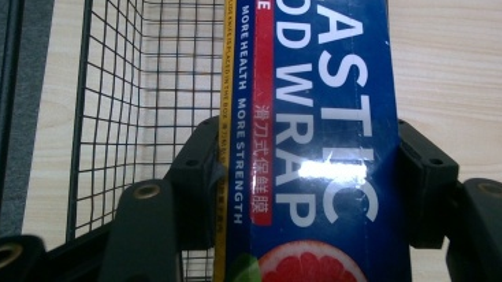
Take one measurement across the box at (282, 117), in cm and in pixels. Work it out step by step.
Physical size ≈ 5.0 cm
Endpoints: (220, 117), (395, 117)
Size in pixels = 395 - 220 = 175 px
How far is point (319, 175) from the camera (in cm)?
7.8
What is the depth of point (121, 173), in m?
0.21
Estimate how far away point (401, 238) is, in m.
0.08
